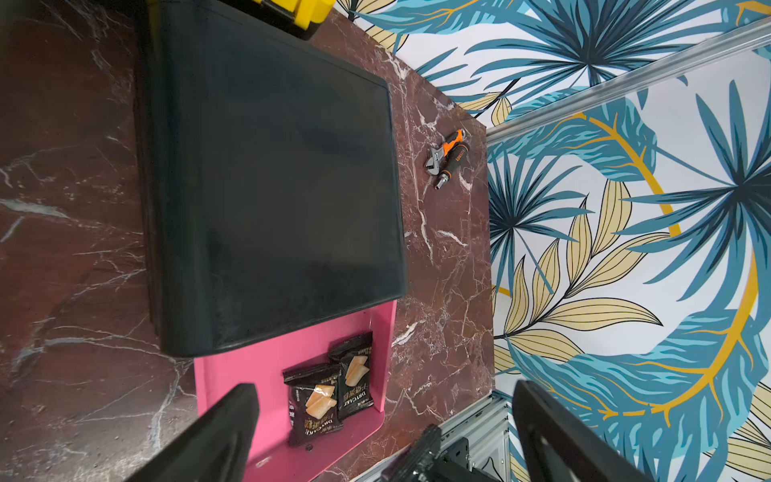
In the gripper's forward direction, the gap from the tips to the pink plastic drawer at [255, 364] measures 9.1 centimetres.
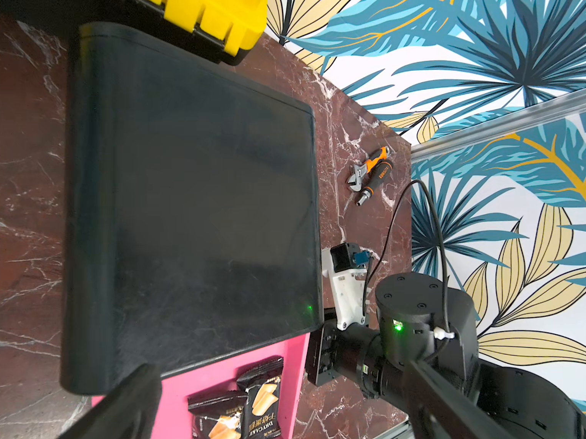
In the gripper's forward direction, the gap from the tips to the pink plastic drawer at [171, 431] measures 5.9 centimetres.
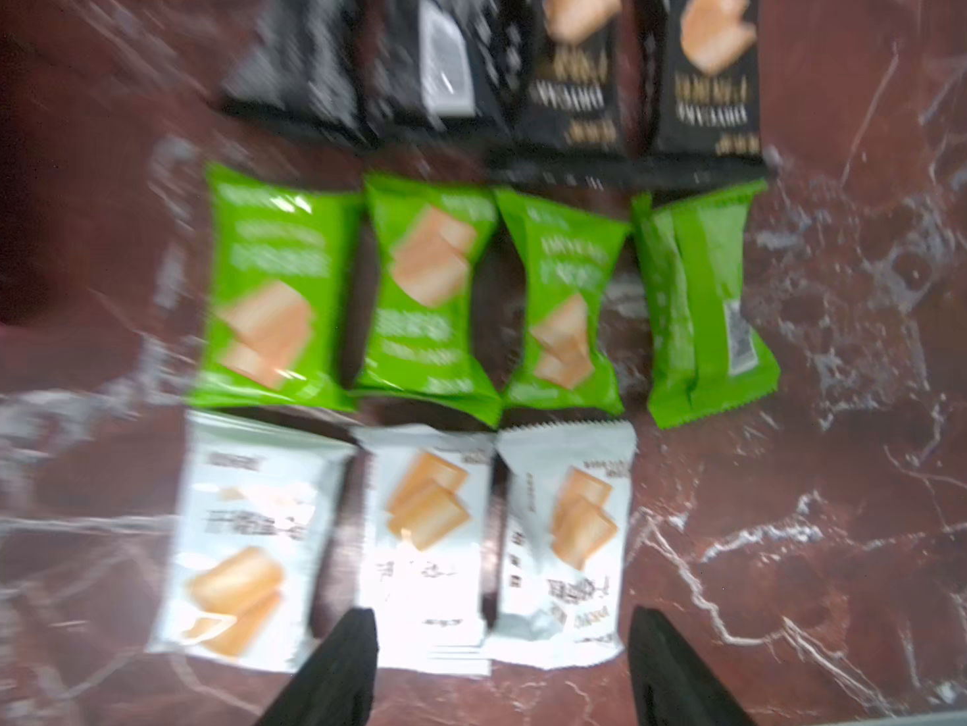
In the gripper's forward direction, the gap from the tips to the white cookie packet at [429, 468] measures 6.4 centimetres.
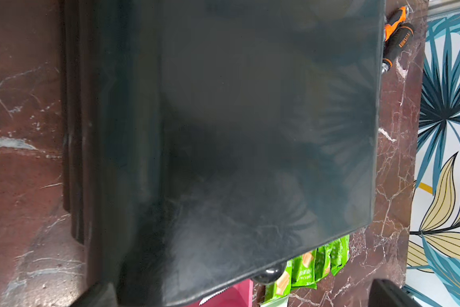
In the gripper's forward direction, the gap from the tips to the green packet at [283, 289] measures 19.6 centimetres.
